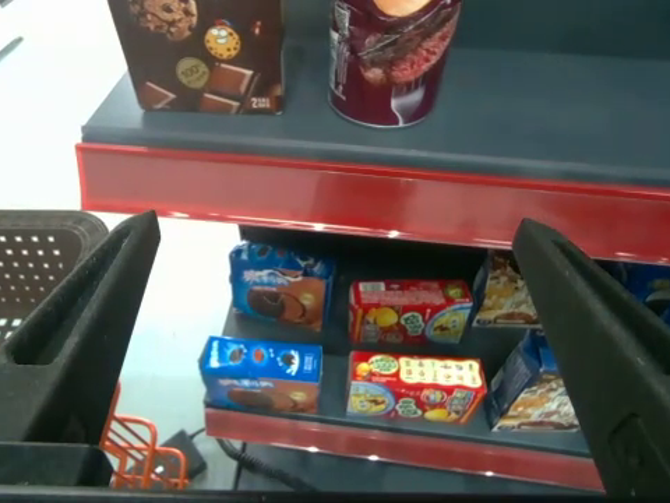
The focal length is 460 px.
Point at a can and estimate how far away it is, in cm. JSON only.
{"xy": [391, 34], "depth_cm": 22.9}
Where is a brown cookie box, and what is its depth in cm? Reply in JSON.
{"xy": [203, 44], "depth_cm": 24.7}
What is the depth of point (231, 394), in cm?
52.7
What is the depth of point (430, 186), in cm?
24.8
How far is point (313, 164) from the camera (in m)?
0.251
